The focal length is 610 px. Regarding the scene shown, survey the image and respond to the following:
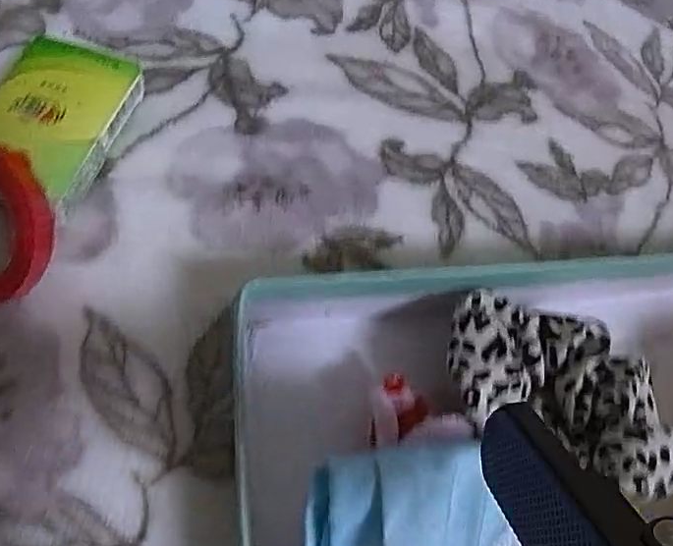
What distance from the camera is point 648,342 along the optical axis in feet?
0.727

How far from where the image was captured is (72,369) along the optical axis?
177 mm

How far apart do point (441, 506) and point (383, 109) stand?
16.3 centimetres

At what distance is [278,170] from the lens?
8.71 inches

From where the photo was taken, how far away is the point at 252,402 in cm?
18.2

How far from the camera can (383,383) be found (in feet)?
0.588

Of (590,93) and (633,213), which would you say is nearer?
(633,213)

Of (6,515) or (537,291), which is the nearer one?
(6,515)

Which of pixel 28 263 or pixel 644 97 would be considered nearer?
pixel 28 263

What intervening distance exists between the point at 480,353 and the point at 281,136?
0.370ft

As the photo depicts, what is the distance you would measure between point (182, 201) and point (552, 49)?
0.659ft

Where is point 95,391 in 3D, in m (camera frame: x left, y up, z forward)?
(0.074, -0.038, 0.176)

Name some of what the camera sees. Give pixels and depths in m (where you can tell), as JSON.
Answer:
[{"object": "blanket", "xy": [412, 84], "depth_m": 0.252}, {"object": "leopard-print scrunchie", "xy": [569, 389], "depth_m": 0.178}, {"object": "green packet", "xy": [58, 119], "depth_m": 0.185}, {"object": "teal-rimmed box", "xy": [245, 418]}]

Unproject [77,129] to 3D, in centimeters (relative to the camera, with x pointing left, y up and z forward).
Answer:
(8.7, 4.8, 18.6)

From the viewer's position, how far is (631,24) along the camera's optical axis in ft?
0.989

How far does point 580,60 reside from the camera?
28.2cm

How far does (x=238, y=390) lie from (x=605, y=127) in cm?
21.9

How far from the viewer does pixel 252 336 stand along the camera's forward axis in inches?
7.48
